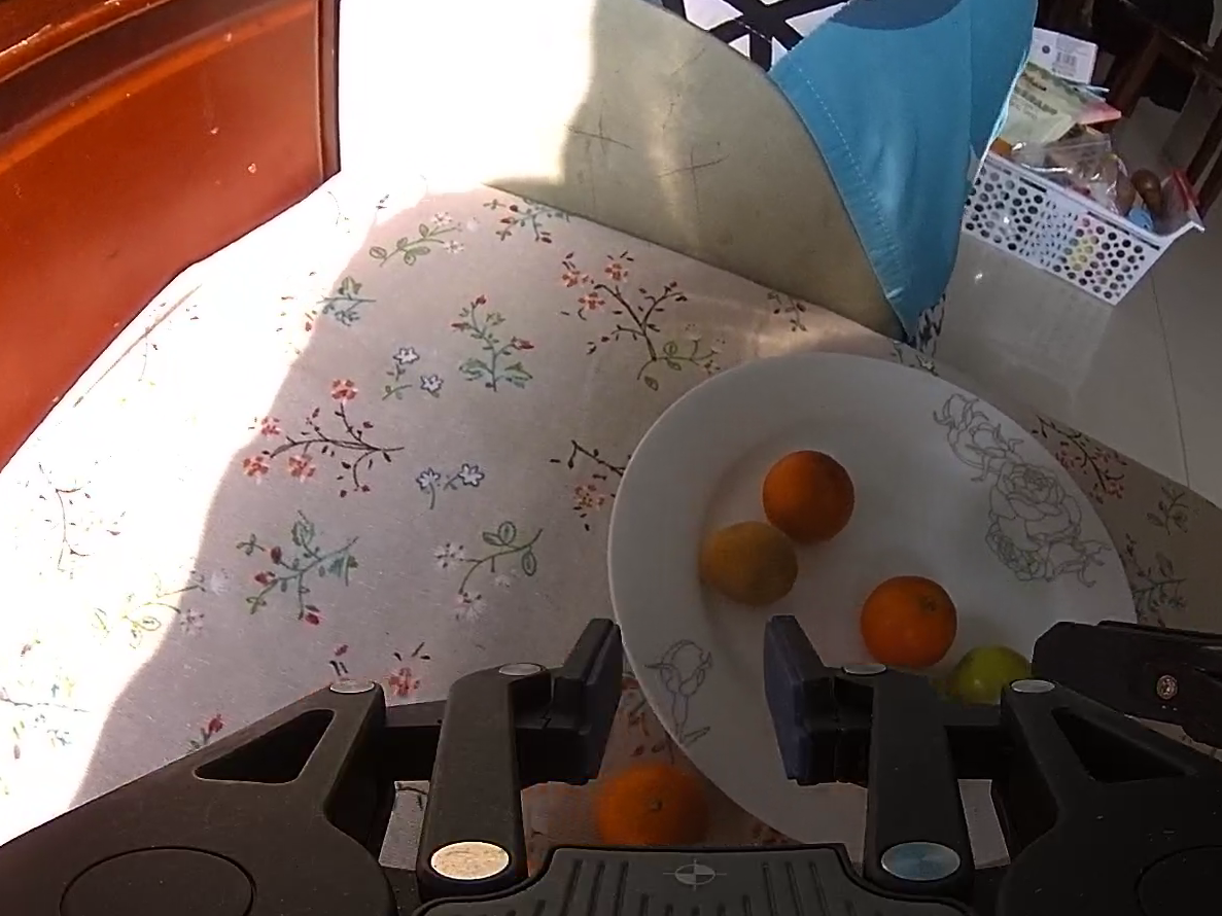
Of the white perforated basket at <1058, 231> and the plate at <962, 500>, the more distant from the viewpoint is the white perforated basket.
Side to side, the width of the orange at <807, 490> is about 31 mm.
